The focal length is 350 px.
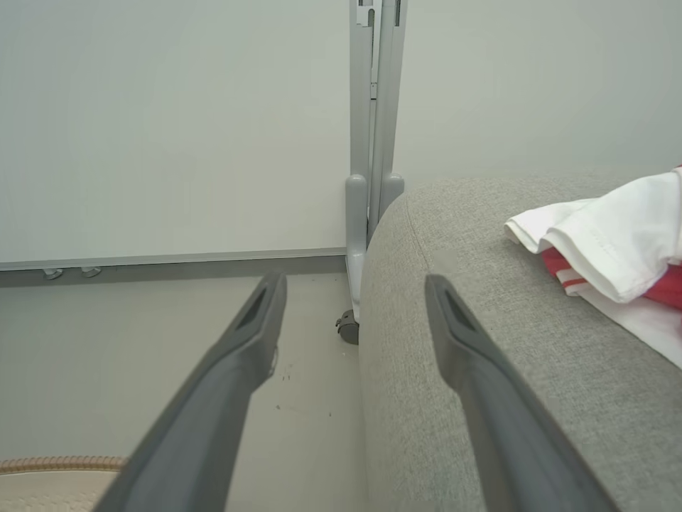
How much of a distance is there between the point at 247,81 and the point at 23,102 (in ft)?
1.162

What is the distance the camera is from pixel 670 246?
16.4cm

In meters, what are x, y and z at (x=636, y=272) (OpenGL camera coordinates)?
(0.147, -0.008, -0.168)

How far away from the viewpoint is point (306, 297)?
707 mm

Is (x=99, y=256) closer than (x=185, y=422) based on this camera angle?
No

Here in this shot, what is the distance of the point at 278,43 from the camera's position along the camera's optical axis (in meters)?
0.509

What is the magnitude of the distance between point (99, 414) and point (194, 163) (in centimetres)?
42.1

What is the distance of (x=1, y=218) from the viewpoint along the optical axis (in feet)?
2.082

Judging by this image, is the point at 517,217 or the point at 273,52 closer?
the point at 517,217

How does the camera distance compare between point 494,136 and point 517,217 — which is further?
point 494,136

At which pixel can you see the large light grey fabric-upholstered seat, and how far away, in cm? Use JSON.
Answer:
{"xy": [580, 380], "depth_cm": 16.1}

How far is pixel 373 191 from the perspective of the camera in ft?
2.138

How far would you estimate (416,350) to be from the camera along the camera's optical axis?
0.228 meters

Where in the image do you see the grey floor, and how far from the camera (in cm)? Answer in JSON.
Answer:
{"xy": [65, 370], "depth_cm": 57.5}

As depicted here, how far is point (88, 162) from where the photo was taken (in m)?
0.588

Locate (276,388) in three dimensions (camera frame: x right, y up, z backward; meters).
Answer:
(-0.100, -0.207, -0.542)

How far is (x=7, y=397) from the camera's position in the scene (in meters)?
0.535

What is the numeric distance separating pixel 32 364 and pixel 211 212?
0.402 meters

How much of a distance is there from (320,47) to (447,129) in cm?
24.8
